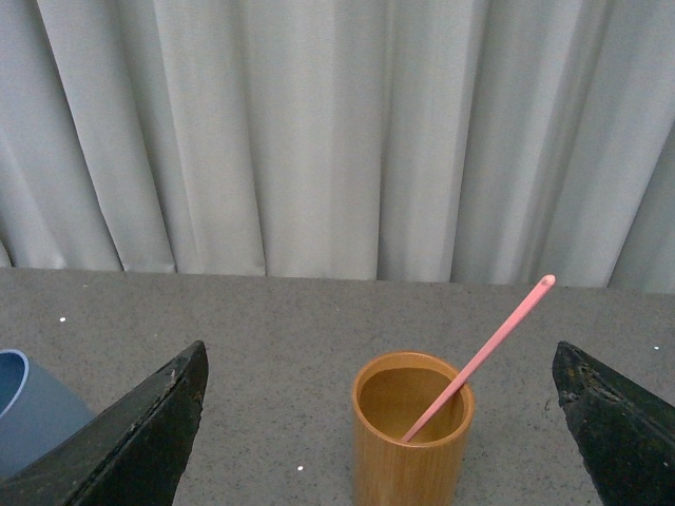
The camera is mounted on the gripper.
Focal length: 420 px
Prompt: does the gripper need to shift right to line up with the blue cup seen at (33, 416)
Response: no

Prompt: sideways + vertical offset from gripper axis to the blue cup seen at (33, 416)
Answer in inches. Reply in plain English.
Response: To center the blue cup seen at (33, 416) on the tool axis, the gripper moves 8.8 in to the left and 6.9 in down.

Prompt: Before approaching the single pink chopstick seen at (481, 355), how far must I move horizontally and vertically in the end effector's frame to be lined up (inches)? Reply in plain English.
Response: The in-plane displacement from the gripper axis to the single pink chopstick seen at (481, 355) amounts to 3.4 in to the right and 4.9 in down.

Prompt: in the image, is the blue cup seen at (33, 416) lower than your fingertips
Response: Yes.

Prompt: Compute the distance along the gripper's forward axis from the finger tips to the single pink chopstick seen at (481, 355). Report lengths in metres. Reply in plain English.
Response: In the gripper's forward direction, the gap from the tips to the single pink chopstick seen at (481, 355) measures 0.133 m.

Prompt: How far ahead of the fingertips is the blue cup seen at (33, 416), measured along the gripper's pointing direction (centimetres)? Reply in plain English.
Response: The approach-axis offset between the TCP and the blue cup seen at (33, 416) is 12.1 cm.

